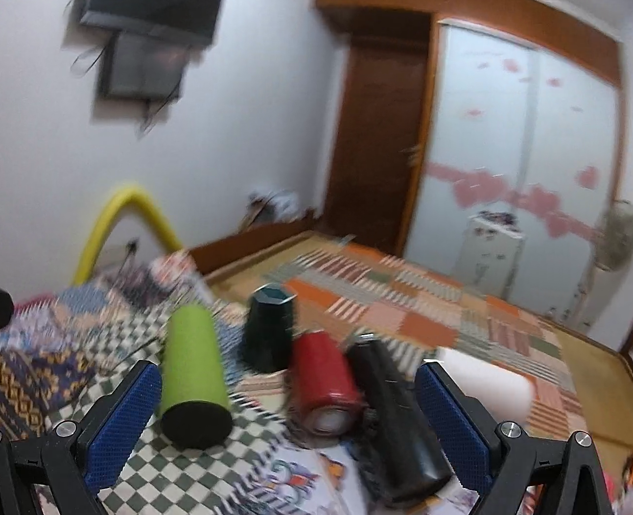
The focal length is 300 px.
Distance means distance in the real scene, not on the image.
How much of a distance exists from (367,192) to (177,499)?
2.846 meters

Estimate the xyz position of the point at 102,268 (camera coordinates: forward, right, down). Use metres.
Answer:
(1.118, -0.961, 0.031)

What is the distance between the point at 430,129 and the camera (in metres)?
1.901

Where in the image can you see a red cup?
(325, 387)

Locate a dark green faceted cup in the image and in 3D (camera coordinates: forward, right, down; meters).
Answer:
(268,331), at (0.334, -0.054, 0.084)

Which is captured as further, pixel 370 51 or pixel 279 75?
pixel 370 51

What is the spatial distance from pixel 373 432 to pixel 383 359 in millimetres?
88

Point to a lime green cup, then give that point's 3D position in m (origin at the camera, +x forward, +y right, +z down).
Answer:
[192,374], at (0.229, -0.105, 0.099)

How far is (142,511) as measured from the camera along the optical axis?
0.139 metres

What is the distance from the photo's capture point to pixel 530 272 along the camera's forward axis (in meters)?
1.777

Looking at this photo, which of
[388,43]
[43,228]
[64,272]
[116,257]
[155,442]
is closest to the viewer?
[155,442]

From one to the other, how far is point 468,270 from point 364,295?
1017mm

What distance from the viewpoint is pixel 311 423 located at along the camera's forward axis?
9.79 inches

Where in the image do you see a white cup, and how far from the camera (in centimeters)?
(485, 387), 25.8 centimeters

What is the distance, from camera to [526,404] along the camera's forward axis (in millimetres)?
240

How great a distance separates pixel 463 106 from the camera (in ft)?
5.714

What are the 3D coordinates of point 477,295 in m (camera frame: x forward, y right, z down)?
(1.210, 0.723, 0.155)

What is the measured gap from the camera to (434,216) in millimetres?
2053

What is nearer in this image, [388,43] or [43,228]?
[43,228]

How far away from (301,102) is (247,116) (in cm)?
71.1

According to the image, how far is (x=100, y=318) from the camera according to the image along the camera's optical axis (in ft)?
1.450
